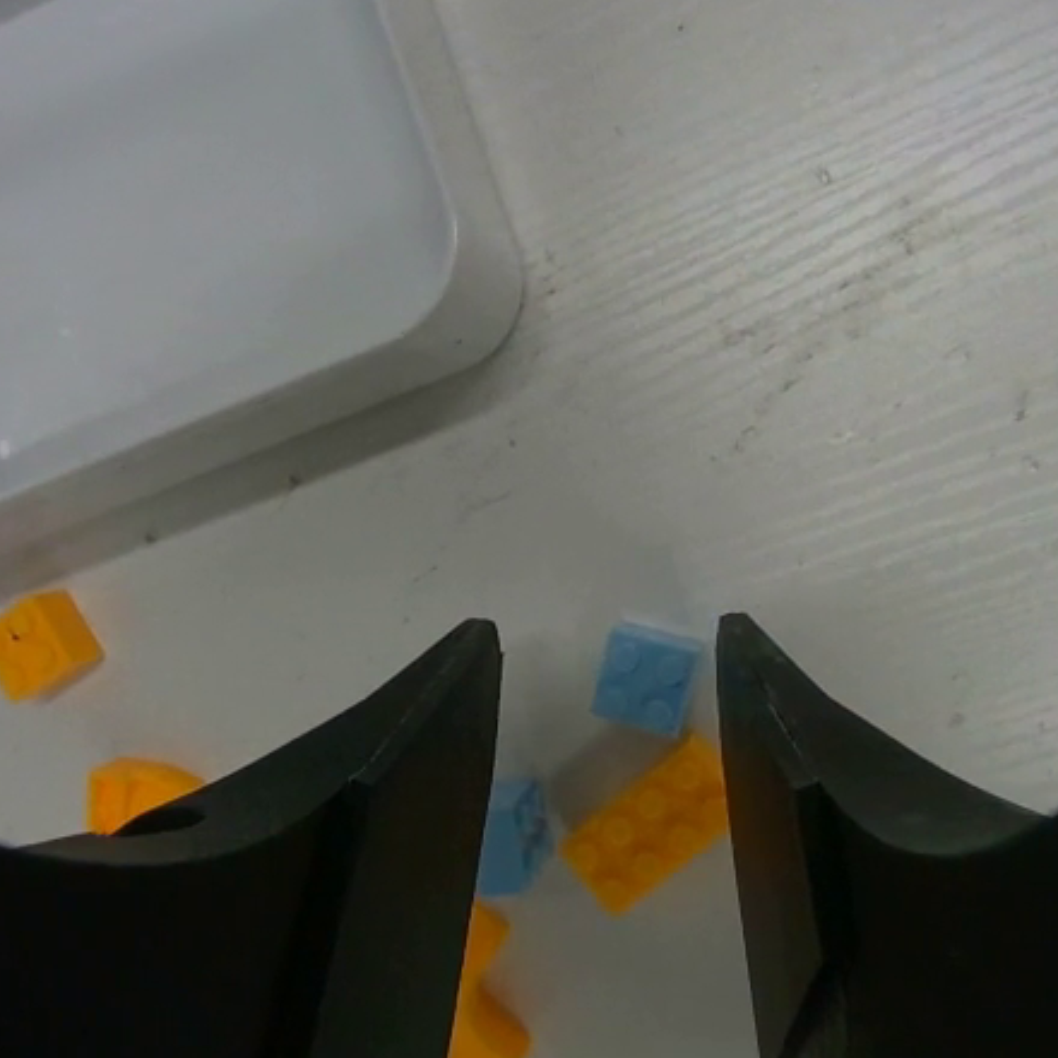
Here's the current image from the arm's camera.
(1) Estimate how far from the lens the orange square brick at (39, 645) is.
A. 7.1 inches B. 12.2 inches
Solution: A
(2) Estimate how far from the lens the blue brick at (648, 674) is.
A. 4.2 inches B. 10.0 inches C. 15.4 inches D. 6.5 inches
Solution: D
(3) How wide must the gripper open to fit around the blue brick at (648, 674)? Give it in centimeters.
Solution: 1.6 centimeters.
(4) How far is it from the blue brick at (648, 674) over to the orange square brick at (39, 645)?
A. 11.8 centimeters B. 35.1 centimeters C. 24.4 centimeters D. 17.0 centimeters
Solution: A
